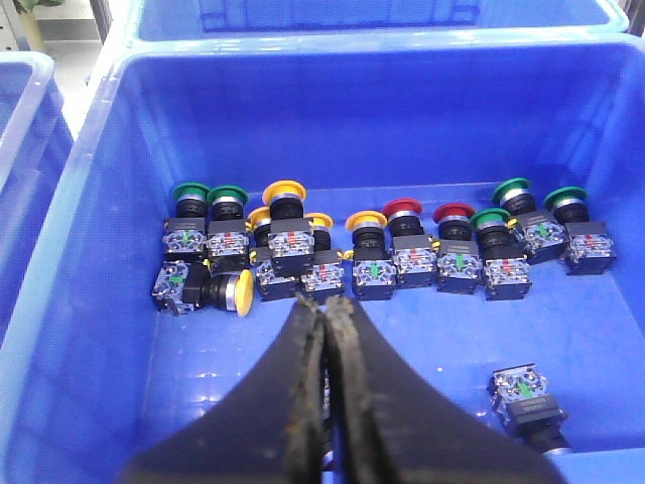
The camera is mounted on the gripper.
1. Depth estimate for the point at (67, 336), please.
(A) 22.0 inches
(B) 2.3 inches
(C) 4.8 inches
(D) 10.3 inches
(D) 10.3 inches
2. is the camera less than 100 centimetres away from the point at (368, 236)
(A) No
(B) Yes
(B) Yes
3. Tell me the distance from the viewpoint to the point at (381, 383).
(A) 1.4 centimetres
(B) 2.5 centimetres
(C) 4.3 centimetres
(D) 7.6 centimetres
(D) 7.6 centimetres
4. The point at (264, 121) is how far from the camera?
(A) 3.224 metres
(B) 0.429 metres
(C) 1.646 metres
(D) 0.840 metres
(B) 0.429 metres
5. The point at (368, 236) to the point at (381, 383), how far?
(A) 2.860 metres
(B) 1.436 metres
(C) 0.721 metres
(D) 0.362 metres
(D) 0.362 metres
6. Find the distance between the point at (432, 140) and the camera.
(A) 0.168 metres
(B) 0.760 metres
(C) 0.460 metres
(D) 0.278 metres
(C) 0.460 metres
